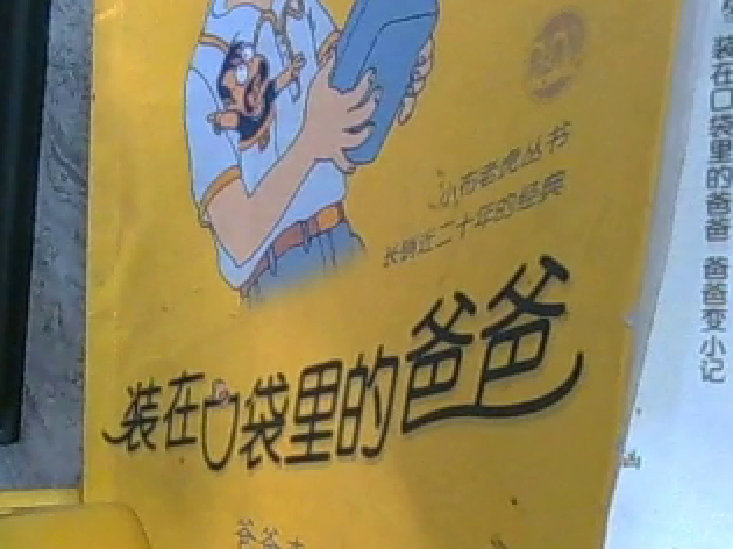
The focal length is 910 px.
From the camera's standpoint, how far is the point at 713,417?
135mm

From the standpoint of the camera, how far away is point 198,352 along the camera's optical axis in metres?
0.16

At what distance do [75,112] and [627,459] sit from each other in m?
0.15

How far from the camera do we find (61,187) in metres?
0.22

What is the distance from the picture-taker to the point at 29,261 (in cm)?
22.5

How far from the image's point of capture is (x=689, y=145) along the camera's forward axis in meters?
0.14

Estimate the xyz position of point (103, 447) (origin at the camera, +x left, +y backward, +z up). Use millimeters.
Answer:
(56, -188, -37)

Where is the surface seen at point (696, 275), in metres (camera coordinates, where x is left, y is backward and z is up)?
(-0.048, -0.138, -0.001)

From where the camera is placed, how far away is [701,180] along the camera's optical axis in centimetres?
13.8

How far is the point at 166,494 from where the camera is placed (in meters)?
0.17

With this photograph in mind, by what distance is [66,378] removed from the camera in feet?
0.71

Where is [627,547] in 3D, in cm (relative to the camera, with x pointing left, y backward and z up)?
(-4.0, -14.0, -4.2)

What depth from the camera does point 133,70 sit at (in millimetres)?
193
